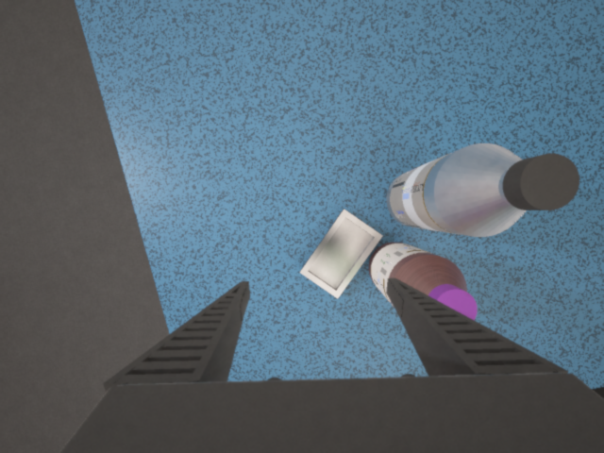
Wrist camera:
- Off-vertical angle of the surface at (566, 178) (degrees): 90
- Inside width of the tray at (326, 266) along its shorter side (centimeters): 4.2
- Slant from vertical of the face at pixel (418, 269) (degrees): 35
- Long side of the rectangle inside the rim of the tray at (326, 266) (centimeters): 8.0
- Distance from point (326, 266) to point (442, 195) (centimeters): 16.8
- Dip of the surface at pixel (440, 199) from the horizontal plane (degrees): 60
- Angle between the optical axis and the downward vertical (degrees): 4
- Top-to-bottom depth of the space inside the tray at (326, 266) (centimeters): 0.8
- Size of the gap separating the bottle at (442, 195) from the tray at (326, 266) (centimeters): 2.6
